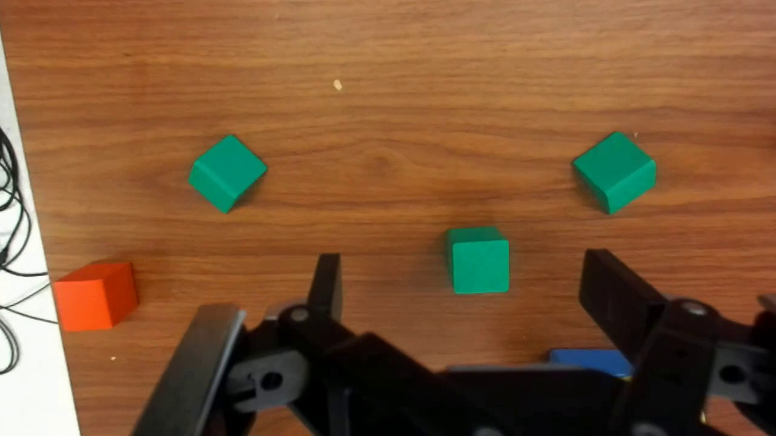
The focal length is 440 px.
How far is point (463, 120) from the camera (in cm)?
25.3
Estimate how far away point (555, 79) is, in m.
0.246
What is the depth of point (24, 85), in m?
0.256
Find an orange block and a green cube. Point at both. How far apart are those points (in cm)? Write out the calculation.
Orange block: at (95, 295), depth ≈ 25.4 cm
Green cube: at (227, 168), depth ≈ 25.0 cm
Gap across the image ≈ 10.5 cm
Depth gap = 25.4 - 25.0 = 0.4 cm
Straight-line distance = sqrt(gap across the image^2 + depth gap^2) = sqrt(10.5^2 + 0.4^2) = 10.5 cm
